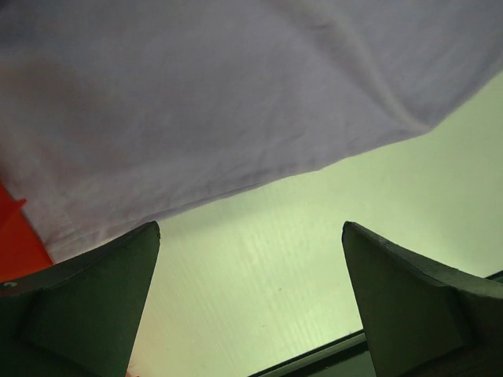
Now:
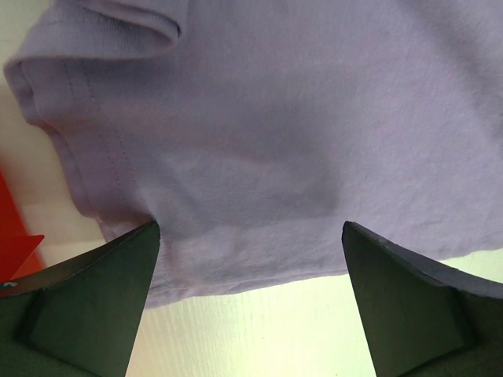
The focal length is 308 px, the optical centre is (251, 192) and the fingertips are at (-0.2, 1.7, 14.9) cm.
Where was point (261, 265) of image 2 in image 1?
[155, 197]
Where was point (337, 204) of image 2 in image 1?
[203, 131]
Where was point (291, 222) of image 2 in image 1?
[168, 155]
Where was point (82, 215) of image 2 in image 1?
out of view
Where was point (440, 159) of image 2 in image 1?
[283, 76]
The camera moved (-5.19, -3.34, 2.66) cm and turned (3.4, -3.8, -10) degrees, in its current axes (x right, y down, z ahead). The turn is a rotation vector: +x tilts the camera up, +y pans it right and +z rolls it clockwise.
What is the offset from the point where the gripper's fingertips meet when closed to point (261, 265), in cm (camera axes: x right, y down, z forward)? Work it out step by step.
Same point in image 1: (155, 197)
Lens distortion: small
Without the rotation = (155, 197) rotated by (-3.4, 3.8, 10) degrees = (176, 200)
Shift in x = 176 - 261 = -85 px
Pixels from centre = 176 - 251 = -75 px
Depth = (focal length × move right - pixels from centre × move ahead) / shift = (308 × (-5.19) - (-75) × 2.66) / (-85) = (-1598.52 - (-199.5)) / (-85) = -1399.02 / (-85) = 16.5 cm
Right of the camera = (x - centre x) × depth / focal length = (261 - 251) × 16.5 / 308 = 0.5 cm
Down from the camera = (y - centre y) × depth / focal length = (265 - 192) × 16.5 / 308 = 3.9 cm
Offset = (right, down, depth) - fingertips = (0.5, 3.9, 16.5) - (-0.2, 1.7, 14.9) = (0.7, 2.2, 1.6) cm
Between the fingers? no
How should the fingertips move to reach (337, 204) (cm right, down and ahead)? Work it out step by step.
Same point in image 1: (203, 131)
Lens distortion: small
Without the rotation = (203, 131) rotated by (-3.4, 3.8, 10) degrees = (234, 145)
Shift in x = 234 - 337 = -103 px
Pixels from centre = 234 - 251 = -17 px
Depth = (focal length × move right - pixels from centre × move ahead) / shift = (308 × (-5.19) - (-17) × 2.66) / (-103) = (-1598.52 - (-45.22)) / (-103) = -1553.3 / (-103) = 15.1 cm
Right of the camera = (x - centre x) × depth / focal length = (337 - 251) × 15.1 / 308 = 4.2 cm
Down from the camera = (y - centre y) × depth / focal length = (204 - 192) × 15.1 / 308 = 0.6 cm
Offset = (right, down, depth) - fingertips = (4.2, 0.6, 15.1) - (-0.2, 1.7, 14.9) = (4.4, -1.1, 0.2) cm
Between the fingers? maybe
